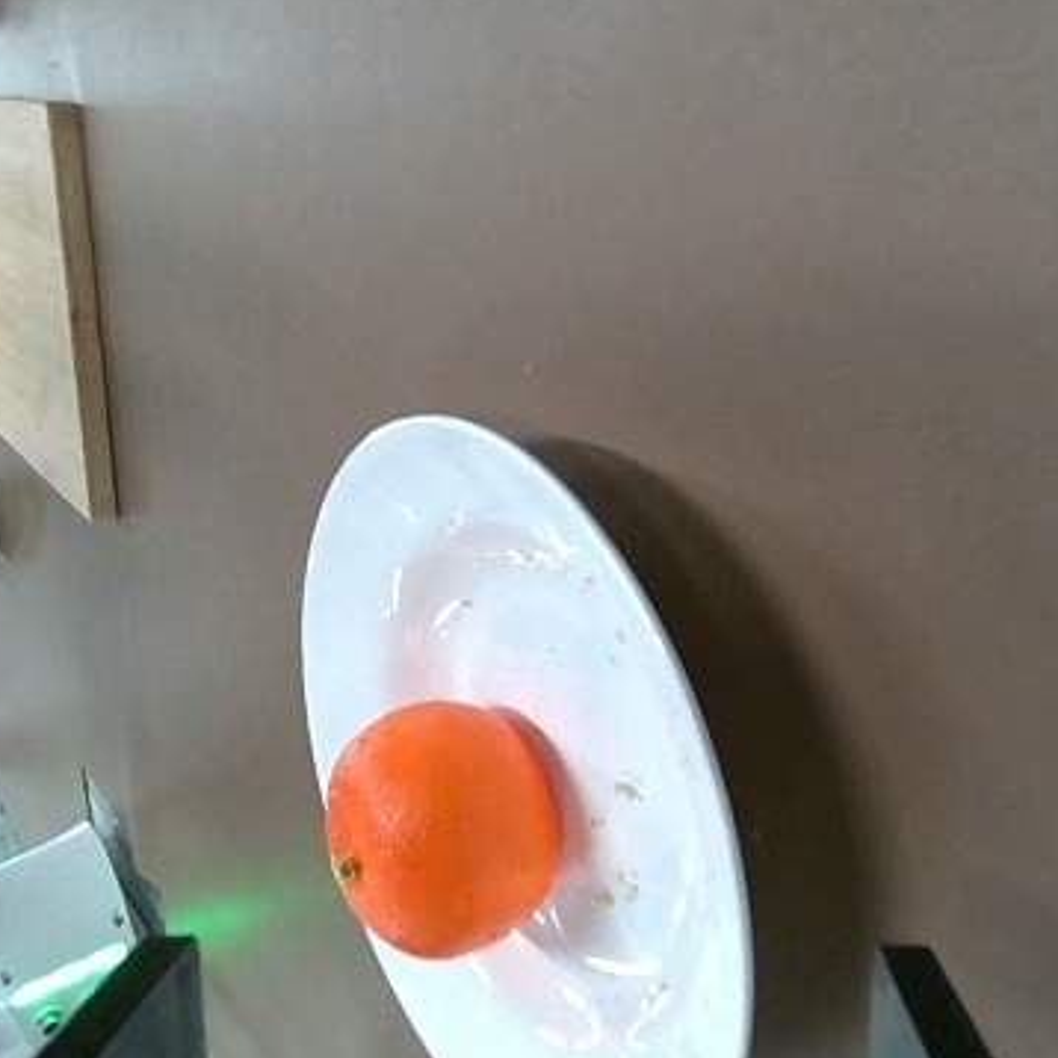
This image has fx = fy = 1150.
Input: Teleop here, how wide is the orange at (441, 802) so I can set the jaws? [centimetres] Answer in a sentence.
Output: From the image, the width of the orange at (441, 802) is estimated at 6.6 centimetres.
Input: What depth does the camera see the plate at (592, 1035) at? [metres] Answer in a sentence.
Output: The z-distance from the camera to the plate at (592, 1035) is 0.330 metres.
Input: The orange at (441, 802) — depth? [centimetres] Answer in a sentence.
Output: From the lens, the orange at (441, 802) is about 31.6 centimetres away.
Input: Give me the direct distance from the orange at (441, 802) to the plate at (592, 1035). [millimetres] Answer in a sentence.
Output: Between the orange at (441, 802) and the plate at (592, 1035), the distance is 83 millimetres.
